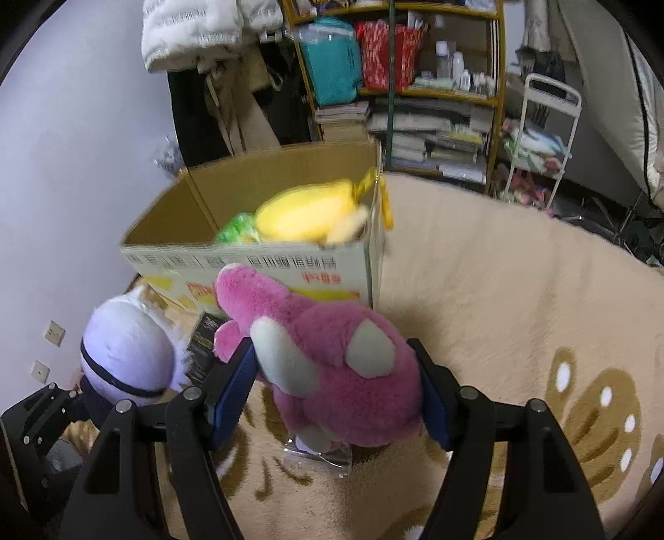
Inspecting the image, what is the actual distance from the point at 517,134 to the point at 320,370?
87.7 cm

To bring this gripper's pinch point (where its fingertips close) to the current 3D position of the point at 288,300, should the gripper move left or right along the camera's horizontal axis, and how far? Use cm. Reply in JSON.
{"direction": "left", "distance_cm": 1.9}

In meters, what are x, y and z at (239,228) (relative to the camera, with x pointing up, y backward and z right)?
(0.055, -0.284, -0.107)

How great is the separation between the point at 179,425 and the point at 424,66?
1.080m

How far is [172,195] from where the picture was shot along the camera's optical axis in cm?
25.5

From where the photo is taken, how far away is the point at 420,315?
0.725 feet

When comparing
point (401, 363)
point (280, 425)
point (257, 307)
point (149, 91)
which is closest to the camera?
point (401, 363)

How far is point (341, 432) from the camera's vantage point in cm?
8.7

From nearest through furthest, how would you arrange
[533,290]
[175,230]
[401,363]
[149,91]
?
[401,363] < [533,290] < [175,230] < [149,91]

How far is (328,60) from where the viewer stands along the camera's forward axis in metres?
0.591

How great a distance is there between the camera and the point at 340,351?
87mm

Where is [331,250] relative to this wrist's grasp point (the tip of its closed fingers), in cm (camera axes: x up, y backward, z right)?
(5.0, -0.5, -0.1)

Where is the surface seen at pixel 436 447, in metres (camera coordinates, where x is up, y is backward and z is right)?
(-0.132, -0.152, 0.081)

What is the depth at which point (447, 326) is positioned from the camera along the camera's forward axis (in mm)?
208

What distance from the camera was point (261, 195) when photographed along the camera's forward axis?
28.4cm

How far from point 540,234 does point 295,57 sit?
41.26 inches

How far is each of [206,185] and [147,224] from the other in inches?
3.70

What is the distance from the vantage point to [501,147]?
658 mm

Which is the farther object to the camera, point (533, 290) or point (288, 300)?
point (533, 290)

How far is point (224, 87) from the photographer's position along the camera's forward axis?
656 millimetres

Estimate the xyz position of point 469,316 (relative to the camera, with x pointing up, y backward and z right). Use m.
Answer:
(-0.037, -0.210, 0.128)

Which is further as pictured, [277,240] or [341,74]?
[341,74]

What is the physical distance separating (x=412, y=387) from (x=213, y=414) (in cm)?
7.0

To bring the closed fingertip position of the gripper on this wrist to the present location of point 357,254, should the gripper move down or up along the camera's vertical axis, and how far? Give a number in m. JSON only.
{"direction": "up", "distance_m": 0.048}

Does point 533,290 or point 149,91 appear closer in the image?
point 533,290

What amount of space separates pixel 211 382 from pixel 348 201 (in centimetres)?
12.4

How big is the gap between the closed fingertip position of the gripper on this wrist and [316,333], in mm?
40
